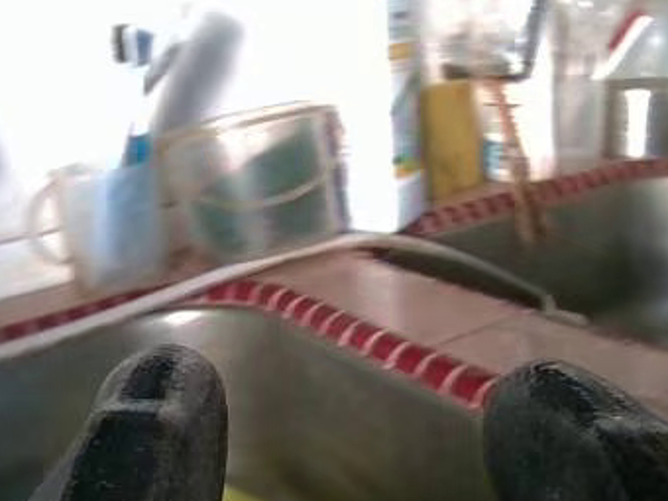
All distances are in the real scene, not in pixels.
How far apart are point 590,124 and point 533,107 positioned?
0.077 meters

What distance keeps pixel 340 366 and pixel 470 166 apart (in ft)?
1.054

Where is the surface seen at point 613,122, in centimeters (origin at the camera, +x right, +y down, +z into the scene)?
(25.4, -11.5, 74.8)

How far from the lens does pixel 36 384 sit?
45.5cm

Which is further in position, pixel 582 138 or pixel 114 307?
pixel 582 138

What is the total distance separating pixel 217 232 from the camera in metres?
0.501

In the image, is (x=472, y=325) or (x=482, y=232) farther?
(x=482, y=232)

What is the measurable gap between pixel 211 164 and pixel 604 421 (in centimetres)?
42.7

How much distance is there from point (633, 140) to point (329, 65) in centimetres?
33.7

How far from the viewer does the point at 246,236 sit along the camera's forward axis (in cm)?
50.0

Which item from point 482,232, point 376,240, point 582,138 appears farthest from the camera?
point 582,138

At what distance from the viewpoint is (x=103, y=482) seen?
0.066 metres

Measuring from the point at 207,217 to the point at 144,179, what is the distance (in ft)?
0.155

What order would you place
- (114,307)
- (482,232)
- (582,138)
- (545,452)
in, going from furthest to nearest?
(582,138)
(482,232)
(114,307)
(545,452)

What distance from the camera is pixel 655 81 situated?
75.1 centimetres

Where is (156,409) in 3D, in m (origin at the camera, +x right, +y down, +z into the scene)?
(-0.018, 0.016, 0.079)

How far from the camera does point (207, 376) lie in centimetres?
9.8

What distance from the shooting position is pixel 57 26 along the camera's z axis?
1.709 feet

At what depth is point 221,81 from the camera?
58.9cm

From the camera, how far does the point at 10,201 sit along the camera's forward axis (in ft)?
1.705

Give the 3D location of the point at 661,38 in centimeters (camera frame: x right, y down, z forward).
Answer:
(29.4, -18.9, 74.7)

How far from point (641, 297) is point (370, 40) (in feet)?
1.228

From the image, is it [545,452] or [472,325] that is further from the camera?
[472,325]
